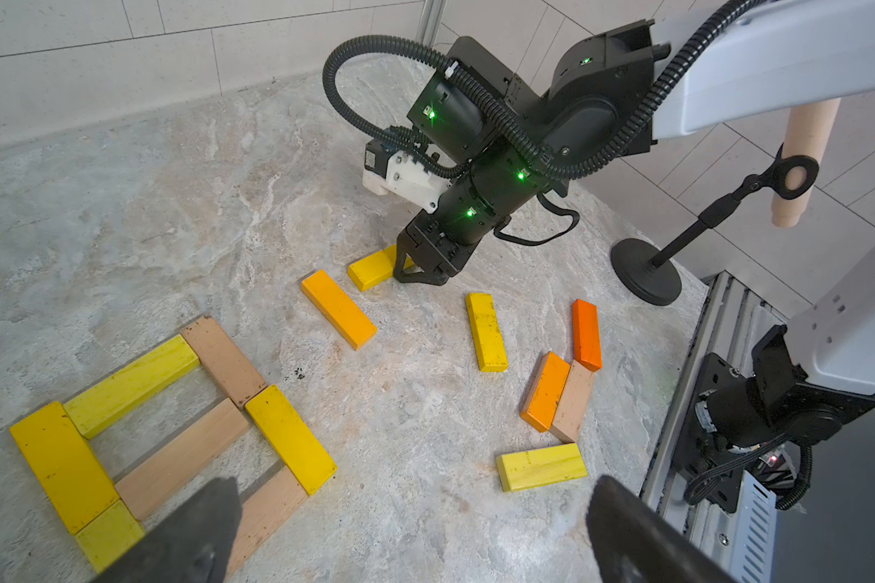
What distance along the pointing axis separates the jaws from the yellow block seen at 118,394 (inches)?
The gripper's remaining advance to be level with the yellow block seen at 118,394 is 6.2 inches.
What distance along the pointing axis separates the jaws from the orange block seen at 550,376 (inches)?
The gripper's remaining advance to be level with the orange block seen at 550,376 is 10.1 inches.
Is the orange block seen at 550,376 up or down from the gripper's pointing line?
In the end effector's frame, the vertical direction toward the orange block seen at 550,376 is down.
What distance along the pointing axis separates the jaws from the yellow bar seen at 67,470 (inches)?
The gripper's remaining advance to be level with the yellow bar seen at 67,470 is 4.3 inches.
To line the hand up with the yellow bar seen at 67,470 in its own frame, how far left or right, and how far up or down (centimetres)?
The alignment correction needed for the yellow bar seen at 67,470 in gripper coordinates is 24.1 centimetres left and 14.0 centimetres down.
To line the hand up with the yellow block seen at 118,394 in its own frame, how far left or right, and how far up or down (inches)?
Aligning the claw with the yellow block seen at 118,394 in the tool frame takes 9.1 inches left and 4.7 inches down.
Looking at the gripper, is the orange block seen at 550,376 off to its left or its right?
To center on the orange block seen at 550,376, the arm must translate right.
